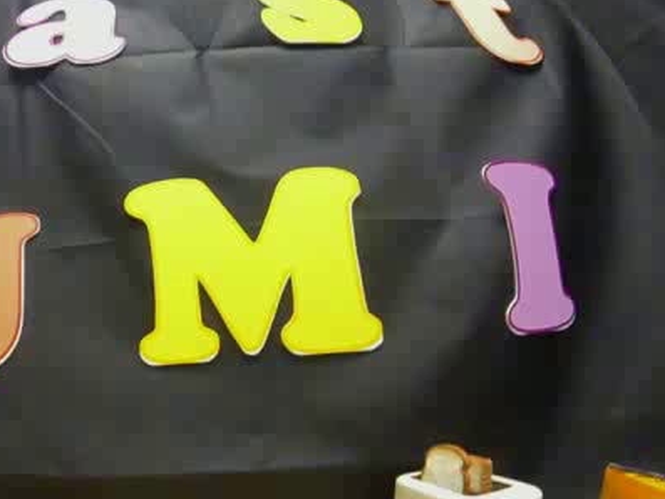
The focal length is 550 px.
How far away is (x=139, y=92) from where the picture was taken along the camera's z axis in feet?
2.577

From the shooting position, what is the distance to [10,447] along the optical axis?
0.571 metres

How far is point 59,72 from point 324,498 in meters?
0.858

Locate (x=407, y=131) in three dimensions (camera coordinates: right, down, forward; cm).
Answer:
(13.4, -20.6, 81.2)

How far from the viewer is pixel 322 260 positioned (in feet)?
2.398

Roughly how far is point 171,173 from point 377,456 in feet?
1.729

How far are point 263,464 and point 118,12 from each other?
2.888 feet

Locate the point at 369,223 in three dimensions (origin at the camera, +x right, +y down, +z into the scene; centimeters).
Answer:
(5.4, -4.2, 75.5)

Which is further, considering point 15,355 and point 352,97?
point 352,97

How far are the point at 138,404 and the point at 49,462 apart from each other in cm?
15.8

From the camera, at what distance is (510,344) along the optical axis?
74.1 centimetres

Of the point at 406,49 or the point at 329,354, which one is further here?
the point at 406,49

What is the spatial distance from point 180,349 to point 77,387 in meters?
0.155

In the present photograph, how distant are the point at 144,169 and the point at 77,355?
0.325m

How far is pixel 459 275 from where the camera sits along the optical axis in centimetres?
75.3

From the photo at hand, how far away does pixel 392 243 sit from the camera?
0.752m

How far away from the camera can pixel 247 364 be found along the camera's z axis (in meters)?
0.682

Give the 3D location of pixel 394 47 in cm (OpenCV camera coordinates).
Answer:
(15.1, -38.8, 86.1)

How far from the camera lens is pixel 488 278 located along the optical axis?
75.8cm

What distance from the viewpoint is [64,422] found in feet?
1.983
